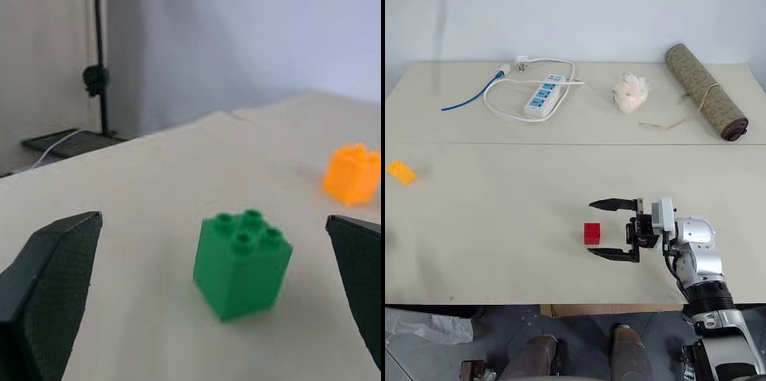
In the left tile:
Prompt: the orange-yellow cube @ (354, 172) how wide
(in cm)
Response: 4.3cm

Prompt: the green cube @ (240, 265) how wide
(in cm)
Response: 4.1cm

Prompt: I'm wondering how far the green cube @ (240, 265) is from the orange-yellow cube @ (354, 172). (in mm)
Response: 166mm

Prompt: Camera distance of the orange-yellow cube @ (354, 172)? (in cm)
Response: 25.4cm

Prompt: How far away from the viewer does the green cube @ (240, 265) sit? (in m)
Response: 0.134m

